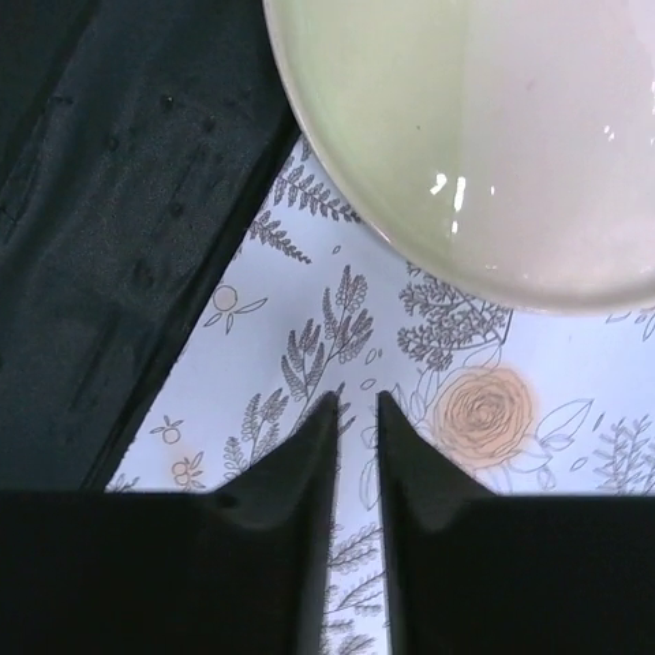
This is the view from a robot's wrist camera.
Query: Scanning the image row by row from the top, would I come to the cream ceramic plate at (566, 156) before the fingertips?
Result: Yes.
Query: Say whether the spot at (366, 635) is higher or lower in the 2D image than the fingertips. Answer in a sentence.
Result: In the 2D image, the spot at (366, 635) appears lower than the fingertips.
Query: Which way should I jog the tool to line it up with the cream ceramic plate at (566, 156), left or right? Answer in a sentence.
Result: Horizontally, the cream ceramic plate is offset from the gripper to the right.
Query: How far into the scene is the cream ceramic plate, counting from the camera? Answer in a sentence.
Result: The camera's distance to the cream ceramic plate comes out to 7in.
